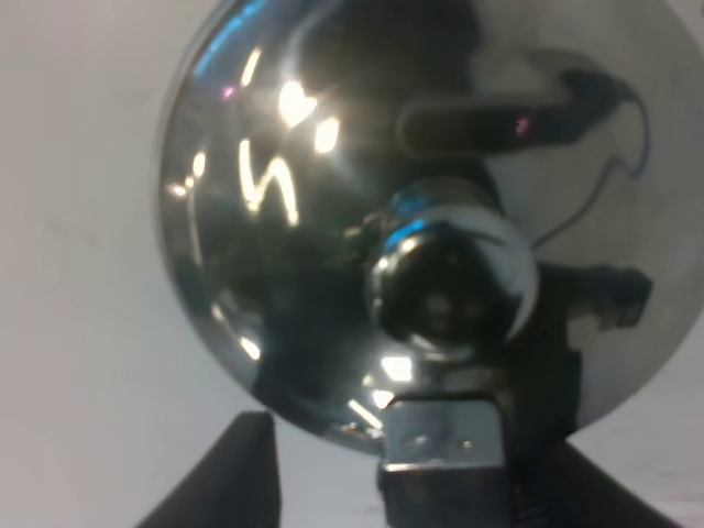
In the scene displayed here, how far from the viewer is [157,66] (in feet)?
0.568

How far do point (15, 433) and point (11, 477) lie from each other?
0.061 ft

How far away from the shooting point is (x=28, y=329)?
204mm

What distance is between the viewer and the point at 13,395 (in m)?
0.214

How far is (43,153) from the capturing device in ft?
0.601

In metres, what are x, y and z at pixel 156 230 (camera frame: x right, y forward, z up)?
(-0.056, 0.189, 0.010)

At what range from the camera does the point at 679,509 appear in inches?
8.60

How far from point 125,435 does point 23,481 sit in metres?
0.043

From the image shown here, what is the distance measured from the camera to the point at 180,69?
0.556ft

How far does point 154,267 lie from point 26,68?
61 mm

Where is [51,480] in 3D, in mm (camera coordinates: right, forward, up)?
(-101, 226, -72)

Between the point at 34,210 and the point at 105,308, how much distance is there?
1.34 inches

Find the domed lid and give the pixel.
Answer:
(298, 220)

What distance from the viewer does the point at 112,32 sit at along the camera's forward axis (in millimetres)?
171

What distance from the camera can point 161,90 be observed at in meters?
0.175
